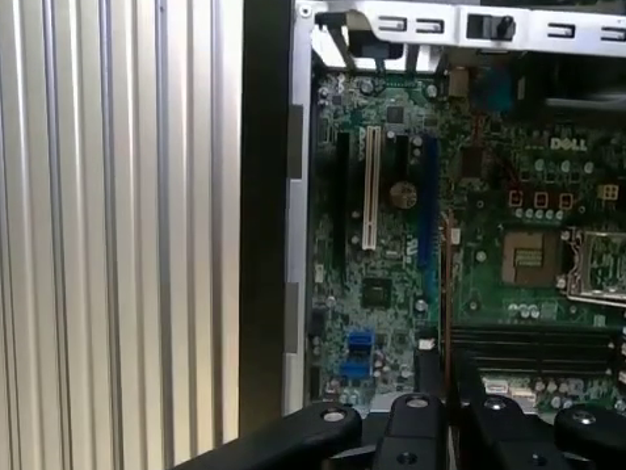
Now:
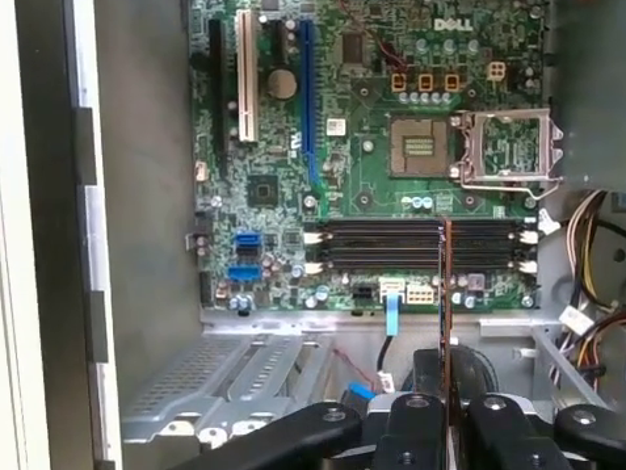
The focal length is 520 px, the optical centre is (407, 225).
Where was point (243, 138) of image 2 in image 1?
[365, 247]
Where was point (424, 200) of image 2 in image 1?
[530, 308]
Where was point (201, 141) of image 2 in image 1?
[320, 243]
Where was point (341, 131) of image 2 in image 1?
[456, 240]
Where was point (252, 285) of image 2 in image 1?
[360, 381]
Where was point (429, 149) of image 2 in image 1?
[539, 260]
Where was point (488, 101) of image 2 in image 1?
[596, 217]
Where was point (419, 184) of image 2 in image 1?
[526, 292]
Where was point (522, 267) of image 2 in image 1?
[622, 377]
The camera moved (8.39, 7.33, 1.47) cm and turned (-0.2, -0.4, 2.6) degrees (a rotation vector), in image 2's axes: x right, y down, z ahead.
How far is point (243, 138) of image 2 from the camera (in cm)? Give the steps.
Same point in image 1: (365, 247)
Lens distortion: small
With the camera's turn undone = (365, 247) rotated by (0.2, 0.4, -2.6) degrees = (370, 247)
Parallax in x = 370 - 243 = 127 px
Pixels from centre = 370 - 407 = -37 px
Depth = (focal length * move right - pixels from centre * move ahead) / parallax = (520 * 8.39 - (-37) * 1.47) / 127 = (4362.8 - (-54.39)) / 127 = 4417.19 / 127 = 34.8 cm
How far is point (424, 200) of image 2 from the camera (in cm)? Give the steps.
Same point in image 1: (530, 308)
Lens distortion: small
With the camera's turn undone = (530, 308) rotated by (0.2, 0.4, -2.6) degrees = (537, 301)
Parallax in x = 537 - 424 = 113 px
Pixels from centre = 537 - 407 = 130 px
Depth = (focal length * move right - pixels from centre * move ahead) / parallax = (520 * 8.39 - 130 * 1.47) / 113 = (4362.8 - 191.1) / 113 = 4171.7 / 113 = 36.9 cm
